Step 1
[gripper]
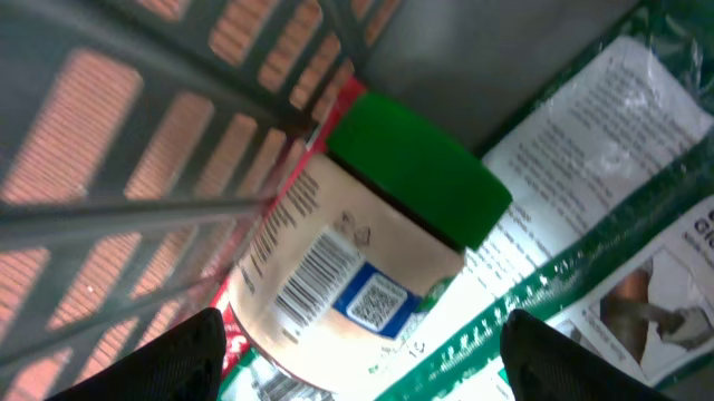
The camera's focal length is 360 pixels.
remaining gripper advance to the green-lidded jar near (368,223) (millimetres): 15
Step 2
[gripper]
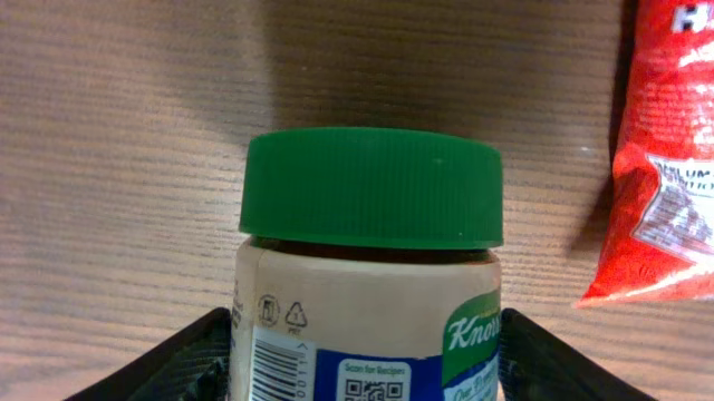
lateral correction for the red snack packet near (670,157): right
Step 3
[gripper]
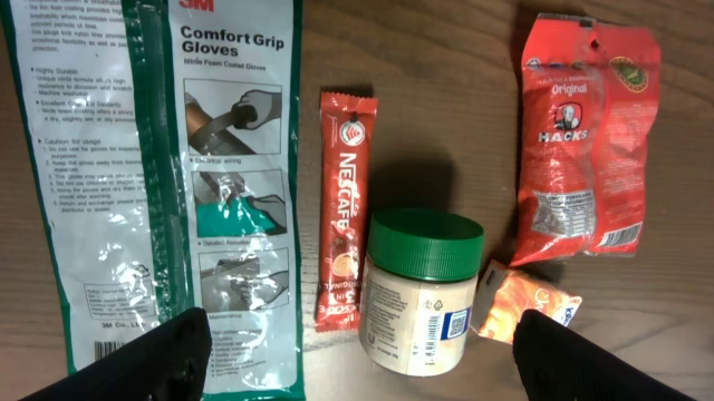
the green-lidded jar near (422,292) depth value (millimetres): 187
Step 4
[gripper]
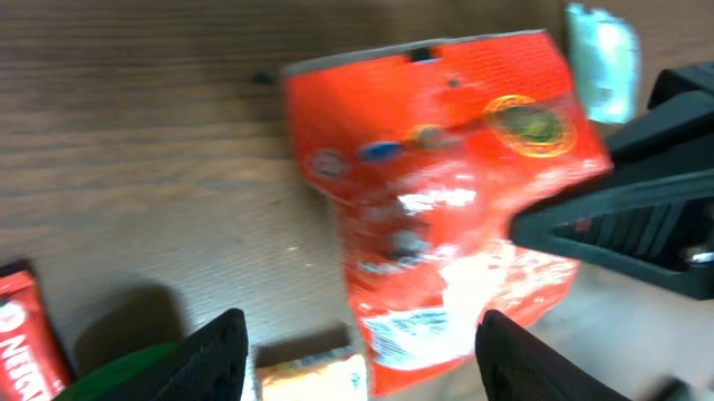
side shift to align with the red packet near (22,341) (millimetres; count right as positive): -178
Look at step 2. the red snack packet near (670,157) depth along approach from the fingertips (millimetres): 26
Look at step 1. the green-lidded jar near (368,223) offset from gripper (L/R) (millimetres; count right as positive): +3
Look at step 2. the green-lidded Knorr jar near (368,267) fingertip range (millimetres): 36
